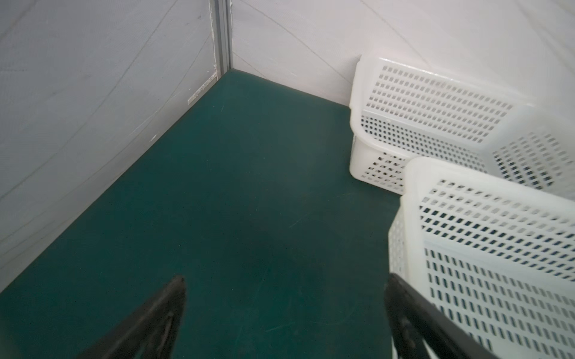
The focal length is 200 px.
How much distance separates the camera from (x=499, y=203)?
0.214 meters

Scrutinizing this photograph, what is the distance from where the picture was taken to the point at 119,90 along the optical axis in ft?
0.894

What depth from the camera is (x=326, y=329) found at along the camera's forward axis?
0.665ft

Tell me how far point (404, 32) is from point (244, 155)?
346mm

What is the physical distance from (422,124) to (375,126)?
0.329ft

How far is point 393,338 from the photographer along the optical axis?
0.285ft

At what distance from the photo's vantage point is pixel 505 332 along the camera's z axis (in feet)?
0.745

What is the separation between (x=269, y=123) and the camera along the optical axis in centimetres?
38.4

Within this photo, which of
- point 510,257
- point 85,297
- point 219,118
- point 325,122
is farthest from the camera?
point 325,122

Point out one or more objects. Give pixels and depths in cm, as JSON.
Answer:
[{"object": "green mat", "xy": [249, 186], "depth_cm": 29.5}]

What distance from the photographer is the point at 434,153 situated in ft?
1.303

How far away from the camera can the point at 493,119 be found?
389 millimetres

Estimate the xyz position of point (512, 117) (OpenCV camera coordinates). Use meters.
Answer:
(0.429, -0.098, 0.376)

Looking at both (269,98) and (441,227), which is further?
(269,98)

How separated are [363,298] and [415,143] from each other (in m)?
0.321

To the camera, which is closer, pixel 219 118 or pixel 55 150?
pixel 55 150

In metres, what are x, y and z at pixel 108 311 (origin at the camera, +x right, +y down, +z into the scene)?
(-0.168, 0.124, 0.192)

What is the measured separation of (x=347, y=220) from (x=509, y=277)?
22.2 centimetres
